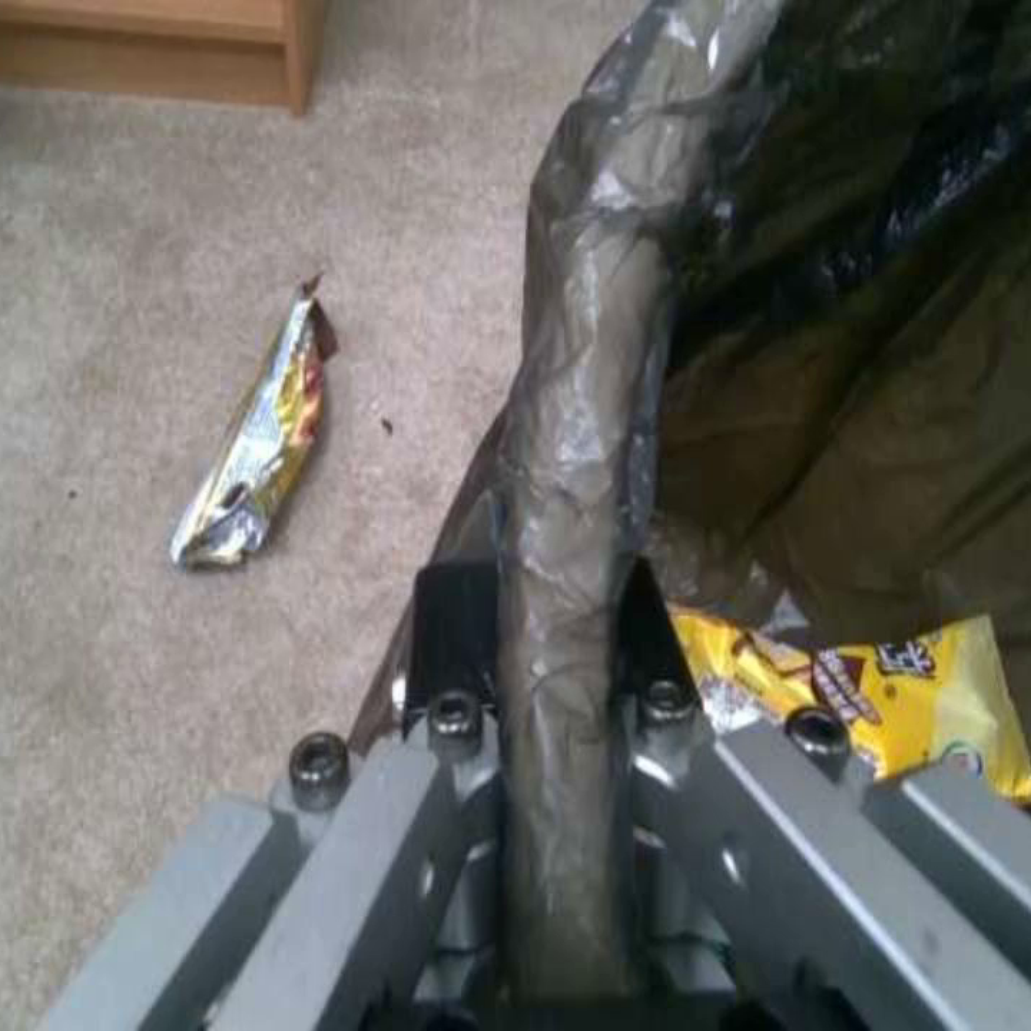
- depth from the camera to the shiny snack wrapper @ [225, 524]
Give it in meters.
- 0.458 meters
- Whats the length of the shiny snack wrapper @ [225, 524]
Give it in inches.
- 7.3 inches
